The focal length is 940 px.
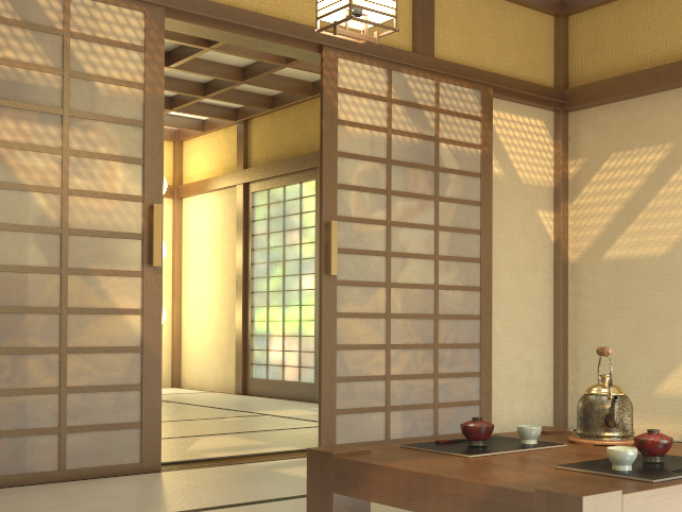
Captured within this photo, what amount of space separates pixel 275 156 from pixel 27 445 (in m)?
5.80

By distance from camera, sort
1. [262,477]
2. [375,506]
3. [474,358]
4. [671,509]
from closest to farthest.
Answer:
[671,509] → [375,506] → [262,477] → [474,358]

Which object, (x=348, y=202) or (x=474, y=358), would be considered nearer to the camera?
(x=348, y=202)

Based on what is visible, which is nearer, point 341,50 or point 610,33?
point 341,50

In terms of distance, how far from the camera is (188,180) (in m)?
11.2

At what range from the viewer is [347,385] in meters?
5.29

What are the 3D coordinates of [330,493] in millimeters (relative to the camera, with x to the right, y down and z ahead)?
(-28, 648, 2550)

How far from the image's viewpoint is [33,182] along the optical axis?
4350mm

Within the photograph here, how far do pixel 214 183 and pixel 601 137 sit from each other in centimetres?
529

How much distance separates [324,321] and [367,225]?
626mm

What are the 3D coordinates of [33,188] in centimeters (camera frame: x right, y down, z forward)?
(-136, -29, 434)

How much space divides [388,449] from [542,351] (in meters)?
3.91

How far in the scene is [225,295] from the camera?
34.1 ft

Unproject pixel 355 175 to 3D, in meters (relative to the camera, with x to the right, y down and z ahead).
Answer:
(0.08, -0.45, 5.40)

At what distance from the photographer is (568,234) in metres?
6.51

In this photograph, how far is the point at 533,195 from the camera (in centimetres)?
641

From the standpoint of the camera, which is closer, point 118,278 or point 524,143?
point 118,278

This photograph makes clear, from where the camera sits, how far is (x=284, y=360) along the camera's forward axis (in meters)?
9.43

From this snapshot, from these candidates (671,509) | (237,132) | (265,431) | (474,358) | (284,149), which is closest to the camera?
(671,509)

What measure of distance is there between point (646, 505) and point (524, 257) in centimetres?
443

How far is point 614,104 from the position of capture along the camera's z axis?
6.28 metres

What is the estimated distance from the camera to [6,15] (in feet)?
14.2

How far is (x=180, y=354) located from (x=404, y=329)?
20.1 ft
